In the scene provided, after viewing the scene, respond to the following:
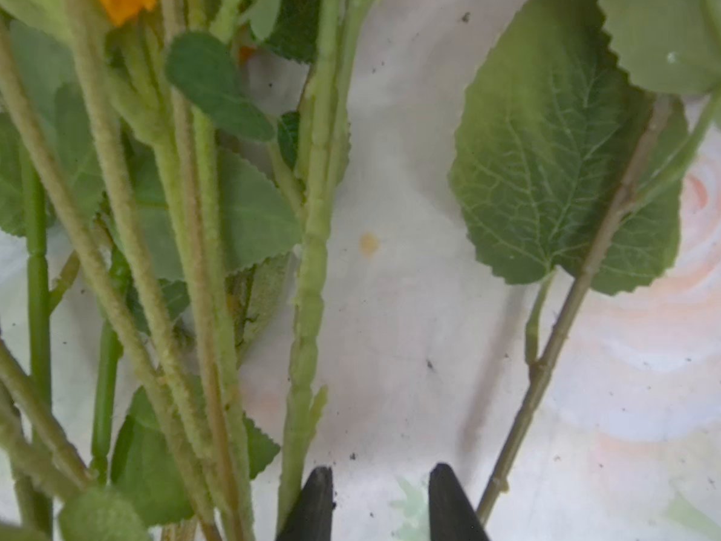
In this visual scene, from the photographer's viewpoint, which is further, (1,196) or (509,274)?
(1,196)

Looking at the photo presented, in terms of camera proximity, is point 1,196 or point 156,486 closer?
point 156,486

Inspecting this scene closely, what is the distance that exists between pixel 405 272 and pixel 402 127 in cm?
4.1

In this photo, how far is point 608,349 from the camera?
0.377 feet

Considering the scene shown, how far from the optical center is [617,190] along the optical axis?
95 mm

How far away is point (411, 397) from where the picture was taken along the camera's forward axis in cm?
12.3

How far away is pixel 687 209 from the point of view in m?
0.111

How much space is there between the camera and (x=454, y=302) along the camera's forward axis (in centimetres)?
12.1

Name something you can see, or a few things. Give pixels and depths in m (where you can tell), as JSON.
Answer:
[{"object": "thin stem", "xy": [557, 337], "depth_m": 0.108}, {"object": "thick stem", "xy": [306, 350]}]

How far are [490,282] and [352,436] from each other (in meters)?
0.060

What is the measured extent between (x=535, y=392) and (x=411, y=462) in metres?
0.042

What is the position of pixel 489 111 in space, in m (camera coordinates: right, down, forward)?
(0.032, -0.036, 0.097)

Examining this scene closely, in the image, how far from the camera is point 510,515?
0.394 ft

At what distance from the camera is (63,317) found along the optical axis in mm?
138

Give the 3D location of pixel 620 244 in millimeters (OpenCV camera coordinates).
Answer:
(66, -6, 99)

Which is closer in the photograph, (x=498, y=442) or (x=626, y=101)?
(x=626, y=101)

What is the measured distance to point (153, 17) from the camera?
76mm

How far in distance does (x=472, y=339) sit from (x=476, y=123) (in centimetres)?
5.8
